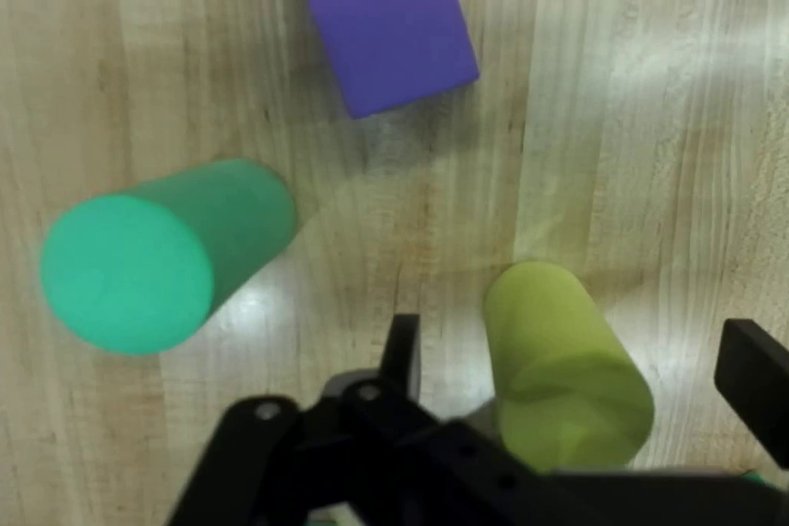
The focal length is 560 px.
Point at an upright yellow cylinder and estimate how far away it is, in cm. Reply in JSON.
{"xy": [542, 324], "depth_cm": 14.8}
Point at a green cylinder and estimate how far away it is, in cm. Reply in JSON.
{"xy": [126, 275], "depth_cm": 12.6}
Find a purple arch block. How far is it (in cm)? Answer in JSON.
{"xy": [397, 54], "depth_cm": 14.6}
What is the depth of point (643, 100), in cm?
18.9
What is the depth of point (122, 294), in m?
0.127
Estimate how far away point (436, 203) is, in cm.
20.0
